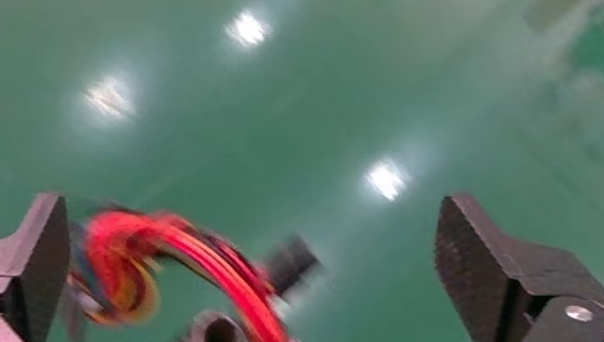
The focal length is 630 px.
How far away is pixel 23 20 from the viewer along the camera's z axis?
1527 mm

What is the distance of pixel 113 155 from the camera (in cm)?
146.5

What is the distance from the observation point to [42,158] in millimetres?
1342

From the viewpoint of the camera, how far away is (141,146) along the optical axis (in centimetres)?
153.4

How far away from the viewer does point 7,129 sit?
1327 mm

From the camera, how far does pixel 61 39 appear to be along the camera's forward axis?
5.141 ft
